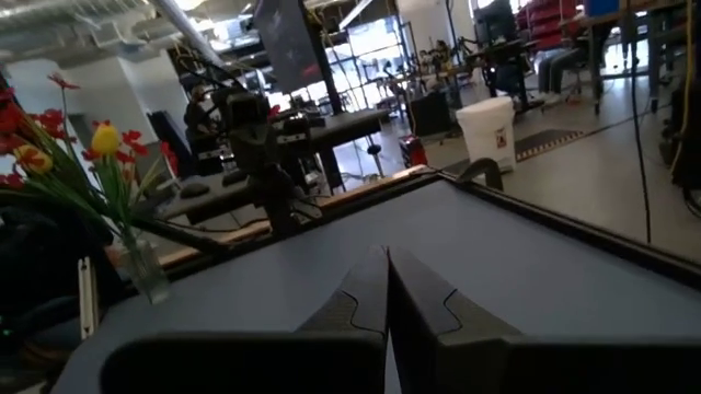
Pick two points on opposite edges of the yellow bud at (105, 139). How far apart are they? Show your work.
Real span ≈ 4.6 cm
Edges: (105, 124), (105, 153)
Apparent span = 153 - 124 = 29 px
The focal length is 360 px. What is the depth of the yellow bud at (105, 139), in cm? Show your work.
Distance from the camera = focal length * real span / apparent span = 360 * 4.6 / 29 = 57.1 cm
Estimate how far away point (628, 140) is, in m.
3.00
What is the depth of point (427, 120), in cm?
526.5
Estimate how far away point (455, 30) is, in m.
5.01
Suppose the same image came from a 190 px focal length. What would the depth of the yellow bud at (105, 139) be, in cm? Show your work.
Distance from the camera = focal length * real span / apparent span = 190 * 4.6 / 29 = 30.1 cm
